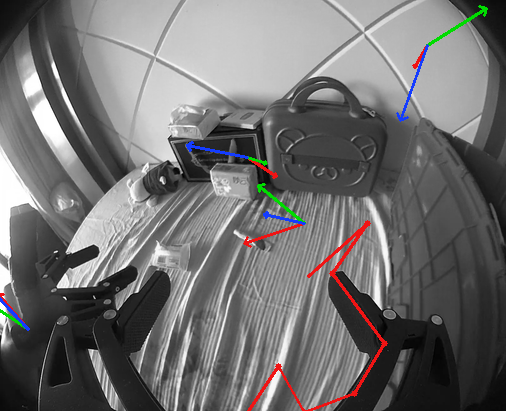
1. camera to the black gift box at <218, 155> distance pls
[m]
About 0.523 m
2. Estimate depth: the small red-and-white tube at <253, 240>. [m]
About 0.453 m
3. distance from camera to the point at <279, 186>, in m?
About 0.517 m
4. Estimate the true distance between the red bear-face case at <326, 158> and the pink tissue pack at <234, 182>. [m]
About 0.239 m
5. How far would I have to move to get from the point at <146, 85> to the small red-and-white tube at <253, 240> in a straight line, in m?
About 0.625 m
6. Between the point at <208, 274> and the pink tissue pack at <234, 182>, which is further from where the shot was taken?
The pink tissue pack at <234, 182>
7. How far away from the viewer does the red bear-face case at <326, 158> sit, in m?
About 0.402 m
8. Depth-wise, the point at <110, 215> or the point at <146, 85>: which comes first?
The point at <146, 85>
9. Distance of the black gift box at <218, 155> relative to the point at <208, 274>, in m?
About 0.319 m
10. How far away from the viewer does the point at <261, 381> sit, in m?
About 0.262 m
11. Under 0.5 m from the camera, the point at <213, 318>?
Yes
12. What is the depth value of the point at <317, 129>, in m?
About 0.358 m
